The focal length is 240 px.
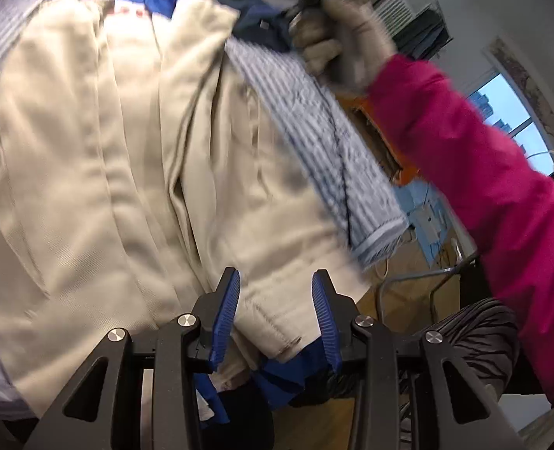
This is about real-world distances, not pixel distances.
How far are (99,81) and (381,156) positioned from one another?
1931mm

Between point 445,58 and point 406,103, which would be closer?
point 406,103

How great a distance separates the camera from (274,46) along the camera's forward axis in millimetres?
463

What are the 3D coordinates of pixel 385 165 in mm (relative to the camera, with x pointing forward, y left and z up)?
(1743, -866, 468)

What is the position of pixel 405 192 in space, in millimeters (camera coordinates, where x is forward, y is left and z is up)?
(1739, -1036, 256)

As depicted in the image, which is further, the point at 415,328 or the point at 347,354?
the point at 415,328

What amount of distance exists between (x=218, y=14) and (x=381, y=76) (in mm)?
280

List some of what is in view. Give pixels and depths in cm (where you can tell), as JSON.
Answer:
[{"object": "pink sleeve", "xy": [487, 186]}, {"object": "blue-lined hem", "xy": [277, 342], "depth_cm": 15.6}]

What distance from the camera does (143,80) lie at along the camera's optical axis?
20.3 cm

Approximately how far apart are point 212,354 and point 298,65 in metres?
0.603

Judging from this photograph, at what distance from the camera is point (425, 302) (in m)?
1.206

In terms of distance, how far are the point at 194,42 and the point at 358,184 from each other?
0.342 m

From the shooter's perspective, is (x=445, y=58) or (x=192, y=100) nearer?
(x=192, y=100)

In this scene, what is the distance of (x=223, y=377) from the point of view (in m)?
0.150

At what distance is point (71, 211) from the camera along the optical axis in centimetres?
11.0

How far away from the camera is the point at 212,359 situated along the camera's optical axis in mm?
67

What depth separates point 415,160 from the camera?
210 mm

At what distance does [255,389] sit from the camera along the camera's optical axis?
0.167 metres
